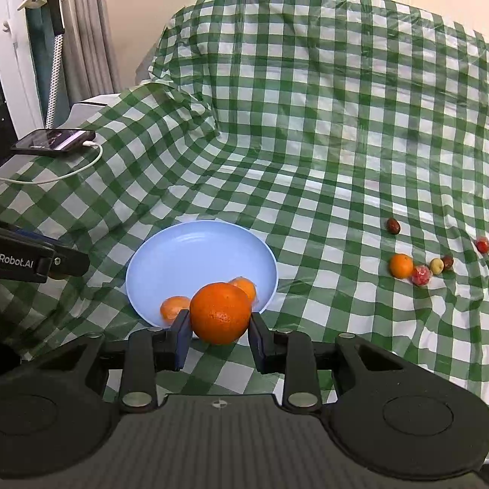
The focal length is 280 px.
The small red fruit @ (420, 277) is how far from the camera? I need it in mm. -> 340 millimetres
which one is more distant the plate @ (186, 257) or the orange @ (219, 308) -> the plate
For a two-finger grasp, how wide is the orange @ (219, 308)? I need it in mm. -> 31 millimetres
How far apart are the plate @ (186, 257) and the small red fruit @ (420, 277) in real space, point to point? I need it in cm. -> 35.7 centimetres
